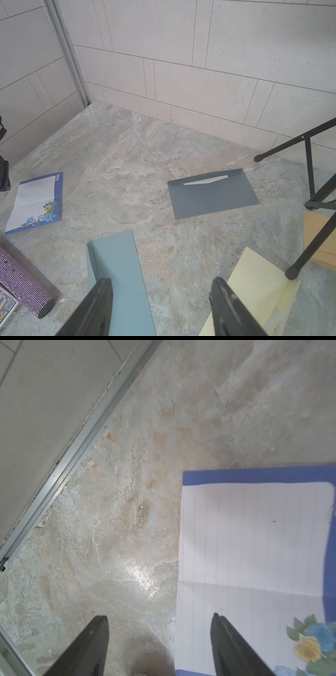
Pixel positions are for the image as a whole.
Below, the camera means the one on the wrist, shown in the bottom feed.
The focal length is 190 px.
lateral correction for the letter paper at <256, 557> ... Right.
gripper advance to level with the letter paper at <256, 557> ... 0.051 m.
